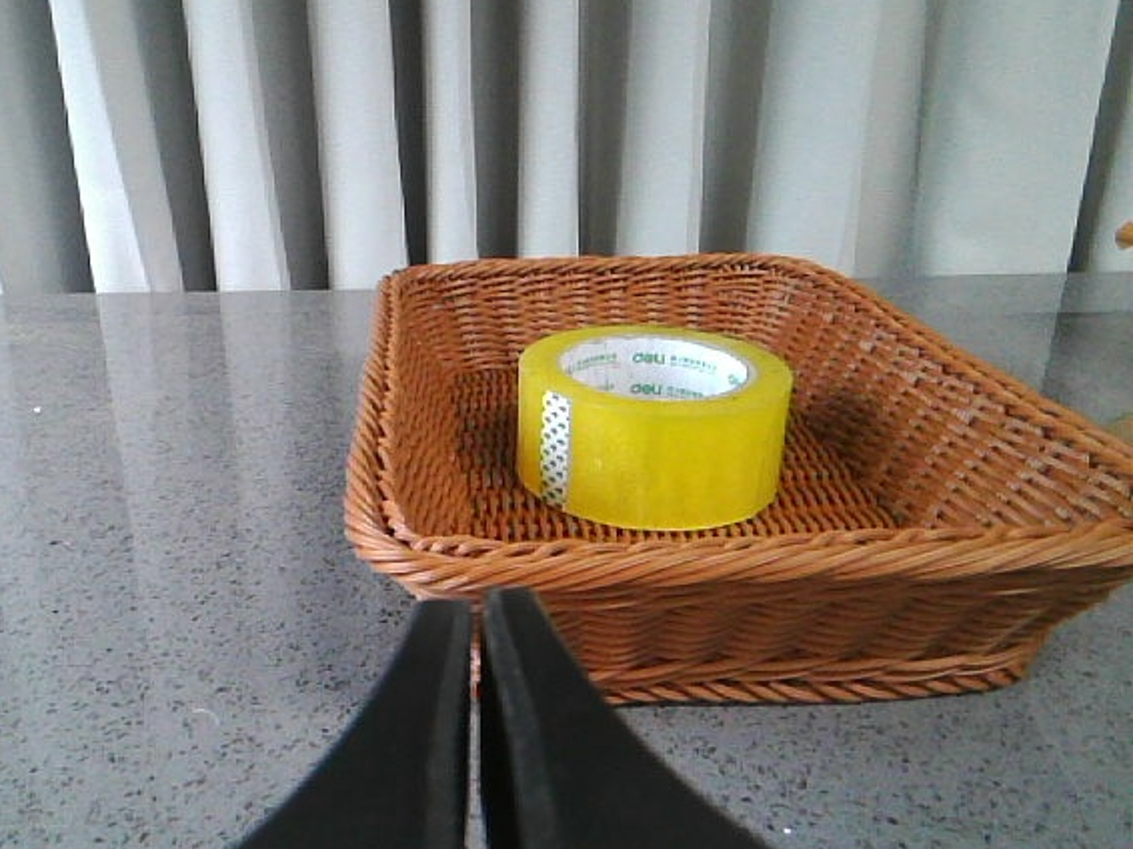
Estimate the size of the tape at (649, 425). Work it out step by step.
True span ≈ 10.5 cm
Edges: (520, 425), (784, 431)
Span in pixels = √((784 − 520)² + (431 − 425)²) = 264 px
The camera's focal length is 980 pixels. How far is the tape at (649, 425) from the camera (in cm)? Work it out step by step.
Distance = focal length × true span / span in pixels = 980 × 10.5 / 264 = 39.0 cm
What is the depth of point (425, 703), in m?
0.086
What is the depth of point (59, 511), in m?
0.423
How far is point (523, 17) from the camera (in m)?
0.711
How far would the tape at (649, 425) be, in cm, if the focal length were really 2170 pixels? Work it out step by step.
Distance = focal length × true span / span in pixels = 2170 × 10.5 / 264 = 86.3 cm
